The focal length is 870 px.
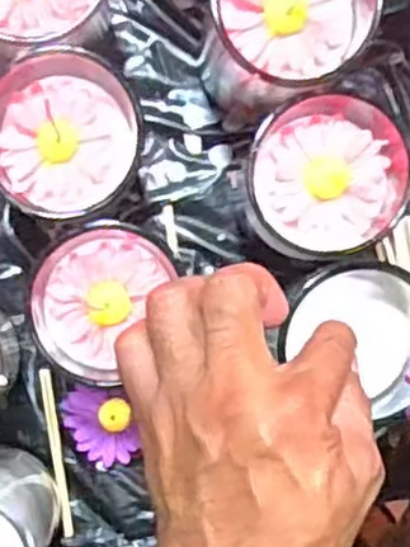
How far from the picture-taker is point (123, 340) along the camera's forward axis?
1.136 feet

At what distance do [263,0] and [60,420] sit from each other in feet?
0.745

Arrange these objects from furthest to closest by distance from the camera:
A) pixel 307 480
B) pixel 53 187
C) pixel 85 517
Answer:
pixel 85 517 → pixel 53 187 → pixel 307 480

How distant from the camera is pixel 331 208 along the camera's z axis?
397 mm

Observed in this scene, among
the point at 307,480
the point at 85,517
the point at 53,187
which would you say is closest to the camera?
the point at 307,480

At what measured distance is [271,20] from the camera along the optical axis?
15.65 inches

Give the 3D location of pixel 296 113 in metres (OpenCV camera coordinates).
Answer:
(0.041, -0.071, 0.409)

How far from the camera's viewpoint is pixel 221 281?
33.3 centimetres

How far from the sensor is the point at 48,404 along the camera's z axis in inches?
17.76

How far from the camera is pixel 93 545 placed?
1.500ft

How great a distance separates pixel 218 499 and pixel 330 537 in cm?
4.3

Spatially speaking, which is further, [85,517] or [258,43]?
[85,517]

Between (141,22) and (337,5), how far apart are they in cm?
10.7

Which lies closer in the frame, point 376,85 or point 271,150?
point 271,150

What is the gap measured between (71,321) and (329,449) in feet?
0.458

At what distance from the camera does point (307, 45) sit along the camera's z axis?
40.0 centimetres

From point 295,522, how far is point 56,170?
19.0cm

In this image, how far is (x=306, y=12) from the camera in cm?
40.0

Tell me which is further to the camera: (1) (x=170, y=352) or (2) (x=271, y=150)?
(2) (x=271, y=150)

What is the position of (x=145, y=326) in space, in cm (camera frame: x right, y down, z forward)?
(-2.4, 2.1, 34.3)

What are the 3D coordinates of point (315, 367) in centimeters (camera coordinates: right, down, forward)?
(4.2, 3.6, 33.0)

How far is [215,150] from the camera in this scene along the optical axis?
470 mm

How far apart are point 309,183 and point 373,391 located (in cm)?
9.9
